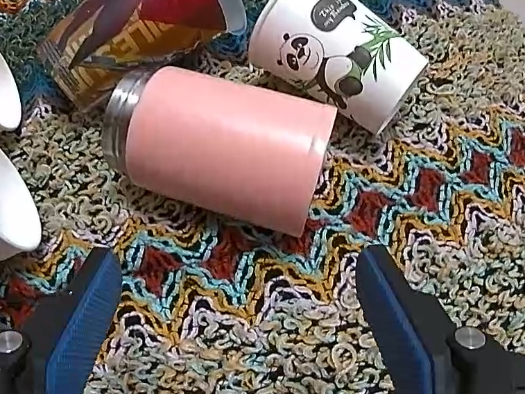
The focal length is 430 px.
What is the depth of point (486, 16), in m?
0.302
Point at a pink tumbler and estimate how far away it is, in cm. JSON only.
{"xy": [227, 148], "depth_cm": 18.1}
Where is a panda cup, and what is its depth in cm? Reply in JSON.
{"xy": [316, 38], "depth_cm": 21.4}
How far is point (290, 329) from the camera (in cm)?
19.2
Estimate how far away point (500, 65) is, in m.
0.274
